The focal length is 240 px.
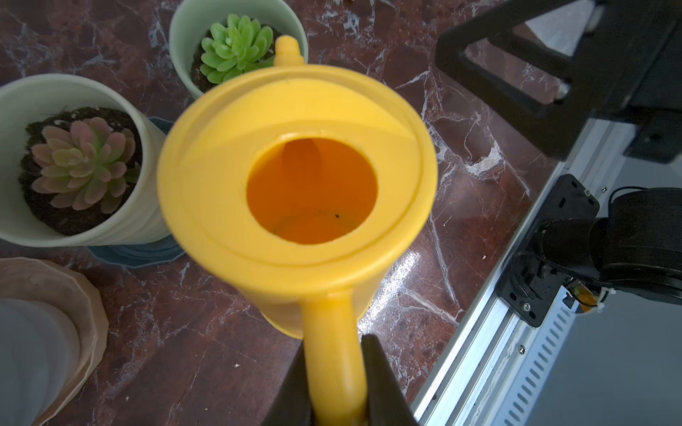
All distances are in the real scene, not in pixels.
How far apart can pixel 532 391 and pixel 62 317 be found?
1.672ft

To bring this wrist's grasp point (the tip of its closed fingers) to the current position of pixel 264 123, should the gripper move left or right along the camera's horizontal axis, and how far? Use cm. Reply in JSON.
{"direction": "left", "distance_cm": 2.5}

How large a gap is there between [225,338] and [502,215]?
36.6 cm

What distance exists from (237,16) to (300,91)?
175 millimetres

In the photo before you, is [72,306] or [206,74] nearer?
[206,74]

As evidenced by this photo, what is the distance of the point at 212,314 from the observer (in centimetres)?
24.5

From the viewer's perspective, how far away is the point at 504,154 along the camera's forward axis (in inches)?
13.22

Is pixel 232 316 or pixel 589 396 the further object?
pixel 589 396

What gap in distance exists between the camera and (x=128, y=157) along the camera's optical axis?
0.17m

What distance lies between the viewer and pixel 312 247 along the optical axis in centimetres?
6.4

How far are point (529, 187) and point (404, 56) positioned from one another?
0.803 feet

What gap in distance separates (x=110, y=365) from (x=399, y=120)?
321 millimetres

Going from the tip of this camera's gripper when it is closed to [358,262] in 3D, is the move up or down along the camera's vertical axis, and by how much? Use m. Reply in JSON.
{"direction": "up", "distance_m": 0.038}

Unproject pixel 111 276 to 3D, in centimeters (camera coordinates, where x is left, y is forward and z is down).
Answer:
(22.2, 23.2, 5.9)

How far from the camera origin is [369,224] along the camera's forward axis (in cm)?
6.8

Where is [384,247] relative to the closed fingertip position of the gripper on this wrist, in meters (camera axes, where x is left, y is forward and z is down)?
(-0.012, -0.031, -0.041)

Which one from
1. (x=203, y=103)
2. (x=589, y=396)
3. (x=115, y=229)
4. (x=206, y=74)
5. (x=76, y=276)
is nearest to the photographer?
(x=203, y=103)

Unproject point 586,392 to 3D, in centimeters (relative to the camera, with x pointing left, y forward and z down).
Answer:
(-32.7, 31.5, 22.4)

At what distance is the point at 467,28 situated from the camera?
11.5 centimetres

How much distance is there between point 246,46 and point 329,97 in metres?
0.15

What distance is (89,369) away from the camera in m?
0.21

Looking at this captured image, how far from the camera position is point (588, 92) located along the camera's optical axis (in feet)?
0.29

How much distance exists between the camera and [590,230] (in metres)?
0.26

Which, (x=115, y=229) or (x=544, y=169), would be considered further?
(x=544, y=169)

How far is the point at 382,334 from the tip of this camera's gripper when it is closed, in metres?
0.20

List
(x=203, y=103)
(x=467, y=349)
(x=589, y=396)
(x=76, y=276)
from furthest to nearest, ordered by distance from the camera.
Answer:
(x=589, y=396)
(x=467, y=349)
(x=76, y=276)
(x=203, y=103)

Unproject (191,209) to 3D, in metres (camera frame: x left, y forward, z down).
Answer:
(0.041, 0.065, 0.000)
